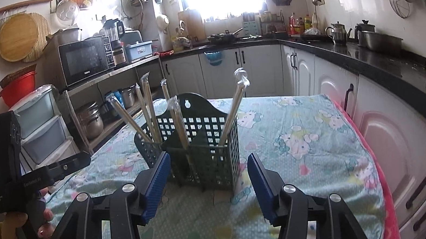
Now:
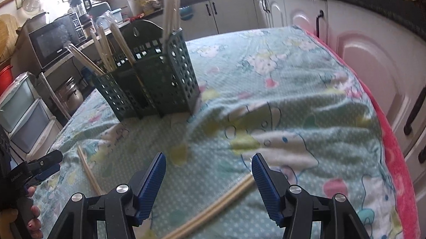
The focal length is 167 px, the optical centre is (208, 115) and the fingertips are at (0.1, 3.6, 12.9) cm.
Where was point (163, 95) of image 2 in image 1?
[210, 175]
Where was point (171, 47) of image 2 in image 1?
[229, 139]
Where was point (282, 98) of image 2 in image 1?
[314, 191]
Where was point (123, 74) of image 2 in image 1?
[173, 150]
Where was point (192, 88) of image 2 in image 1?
[236, 170]
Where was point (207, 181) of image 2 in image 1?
out of view
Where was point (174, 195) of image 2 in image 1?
out of view
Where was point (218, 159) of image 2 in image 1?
out of view
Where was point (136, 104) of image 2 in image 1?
[179, 174]
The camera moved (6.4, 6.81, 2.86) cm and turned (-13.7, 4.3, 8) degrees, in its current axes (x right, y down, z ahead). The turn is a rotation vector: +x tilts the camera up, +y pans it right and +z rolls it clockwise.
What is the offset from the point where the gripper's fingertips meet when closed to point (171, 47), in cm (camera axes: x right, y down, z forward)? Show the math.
Same point in image 1: (229, 139)
Lens distortion: too large to triangulate
Estimated depth ≈ 21.2 cm
Right of the camera ≈ -5.1 cm
Down from the camera ≈ -9.4 cm
Offset = (right, down, depth) - fingertips = (-5.1, -9.4, 21.2) - (0.1, 3.6, 12.9) = (-5.2, -13.0, 8.3) cm
Between the fingers? no
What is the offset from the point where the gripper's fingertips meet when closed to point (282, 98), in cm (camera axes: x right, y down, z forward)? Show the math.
Same point in image 1: (314, 191)
Lens distortion: too large to triangulate
Estimated depth ≈ 21.4 cm
Right of the camera ≈ 10.2 cm
Down from the camera ≈ -2.3 cm
Offset = (right, down, depth) - fingertips = (10.2, -2.3, 21.4) - (0.1, 3.6, 12.9) = (10.1, -5.9, 8.5) cm
Between the fingers? no
